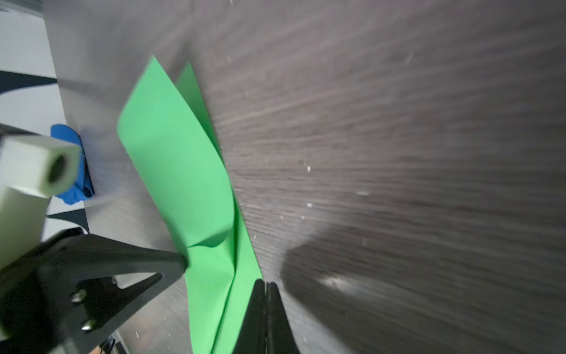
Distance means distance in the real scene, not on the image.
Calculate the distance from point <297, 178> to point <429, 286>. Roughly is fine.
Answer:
about 53 millimeters
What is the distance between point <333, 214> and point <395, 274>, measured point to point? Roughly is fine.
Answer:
about 26 millimeters
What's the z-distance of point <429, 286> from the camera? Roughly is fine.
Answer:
about 59 millimeters
